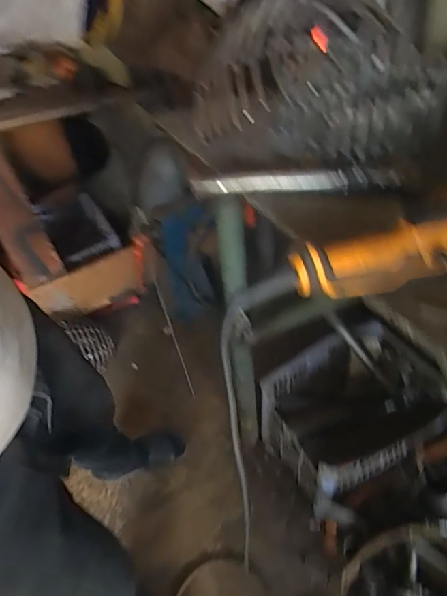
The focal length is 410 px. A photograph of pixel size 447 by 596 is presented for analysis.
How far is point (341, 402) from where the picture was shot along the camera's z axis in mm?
1111

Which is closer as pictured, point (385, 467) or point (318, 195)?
point (318, 195)

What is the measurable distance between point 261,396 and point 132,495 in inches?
17.66

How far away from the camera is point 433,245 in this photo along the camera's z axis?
29.9 centimetres

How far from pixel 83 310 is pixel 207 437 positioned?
0.68 m

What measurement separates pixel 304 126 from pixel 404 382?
0.81m

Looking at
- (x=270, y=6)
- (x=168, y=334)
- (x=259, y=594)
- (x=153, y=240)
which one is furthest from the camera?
(x=168, y=334)

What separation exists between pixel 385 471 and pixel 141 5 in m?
0.99

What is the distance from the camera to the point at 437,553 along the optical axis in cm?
75.6

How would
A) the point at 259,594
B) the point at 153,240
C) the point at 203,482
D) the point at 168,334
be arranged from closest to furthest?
the point at 259,594, the point at 203,482, the point at 153,240, the point at 168,334

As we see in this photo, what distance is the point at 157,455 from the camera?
3.720 ft

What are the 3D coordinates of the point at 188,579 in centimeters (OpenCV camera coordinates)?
(-8.2, 65.9, 91.4)

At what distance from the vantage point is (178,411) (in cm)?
138.2

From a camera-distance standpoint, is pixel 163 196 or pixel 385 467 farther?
pixel 163 196

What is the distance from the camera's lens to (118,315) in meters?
1.59

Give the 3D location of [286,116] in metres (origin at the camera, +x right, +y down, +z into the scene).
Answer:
(0.082, -0.230, 0.537)

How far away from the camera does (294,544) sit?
959mm

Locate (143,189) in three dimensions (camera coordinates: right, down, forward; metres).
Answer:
(-0.261, -0.355, 1.418)

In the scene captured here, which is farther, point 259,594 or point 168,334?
point 168,334

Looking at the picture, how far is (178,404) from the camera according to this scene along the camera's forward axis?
1399mm

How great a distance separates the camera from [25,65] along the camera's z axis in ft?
5.09

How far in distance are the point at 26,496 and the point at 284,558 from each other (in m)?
0.77

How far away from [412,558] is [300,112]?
2.709 feet
